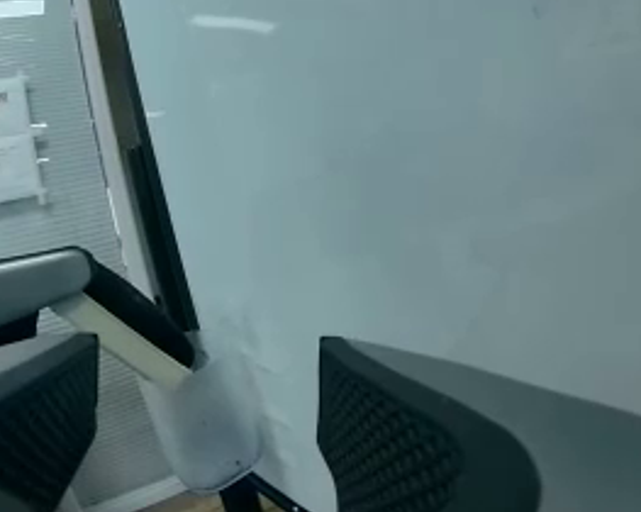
Tell me the distance from the viewpoint to the small pale box at [205, 423]. [inches] Answer in JSON.
=> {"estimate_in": 9.4}
Tell me the distance from the viewpoint to the point at [88, 142]. [inches] Answer in JSON.
=> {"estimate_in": 42.9}
Tell me the distance from the viewpoint to the point at [249, 147]. [inches] Answer in JSON.
=> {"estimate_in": 7.7}
Tell me the distance from the viewpoint to the point at [442, 128]. [inches] Answer in JSON.
=> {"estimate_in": 4.9}
Tell me the distance from the viewpoint to the point at [493, 145]. [inches] Answer in JSON.
=> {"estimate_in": 4.6}
Tell me the distance from the viewpoint to the point at [132, 330]. [inches] Answer in JSON.
=> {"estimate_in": 8.3}
How far apart, point to point, are the small pale box at [205, 423] and the point at [442, 128]? [inches] Answer in JSON.
=> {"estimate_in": 8.8}
i need the depth for the point at [54, 123]
[inches] Answer in JSON.
=> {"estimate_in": 39.3}
